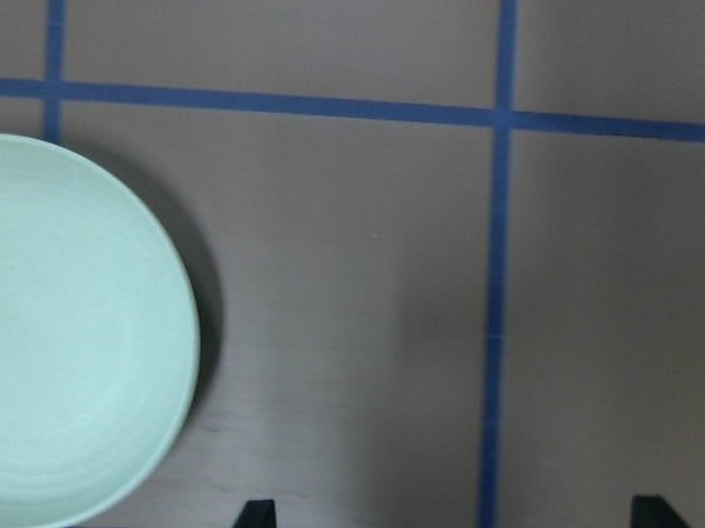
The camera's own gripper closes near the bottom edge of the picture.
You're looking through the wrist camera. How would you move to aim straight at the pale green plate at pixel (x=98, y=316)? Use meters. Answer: left 0.176 and up 0.034
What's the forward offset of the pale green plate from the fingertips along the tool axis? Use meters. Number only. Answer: 0.153
